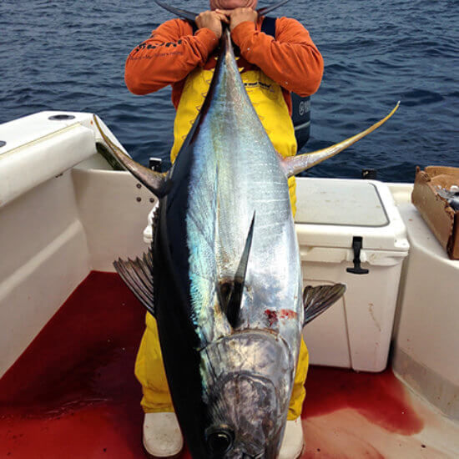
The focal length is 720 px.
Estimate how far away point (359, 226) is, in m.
2.228
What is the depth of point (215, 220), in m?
1.613
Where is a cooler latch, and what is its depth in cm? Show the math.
Location: (357, 256)
Opposite edges: (356, 236), (357, 273)
Span in the image = √((357 - 356)² + (273 - 236)²) = 37 px
Physical span ≈ 11.1 cm
Depth = focal length × physical span / span in the image = 720 × 11.1 / 37 = 216.0 cm
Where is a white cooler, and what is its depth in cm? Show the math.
Location: (367, 278)
Opposite edges: (345, 179), (357, 370)
Span in the image = √((357 - 345)² + (370 - 179)²) = 191 px
Physical span ≈ 60.4 cm
Depth = focal length × physical span / span in the image = 720 × 60.4 / 191 = 227.7 cm
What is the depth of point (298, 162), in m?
1.775
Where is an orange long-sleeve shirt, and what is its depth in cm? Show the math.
Location: (201, 51)
Opposite edges: (126, 61), (321, 56)
Span in the image = √((321 - 126)² + (61 - 56)²) = 195 px
Physical span ≈ 54.3 cm
Depth = focal length × physical span / span in the image = 720 × 54.3 / 195 = 200.5 cm
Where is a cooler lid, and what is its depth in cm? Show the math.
Location: (348, 214)
Opposite edges: (296, 203), (404, 226)
Span in the image = √((404 - 296)² + (226 - 203)²) = 110 px
Physical span ≈ 35.1 cm
Depth = focal length × physical span / span in the image = 720 × 35.1 / 110 = 229.7 cm
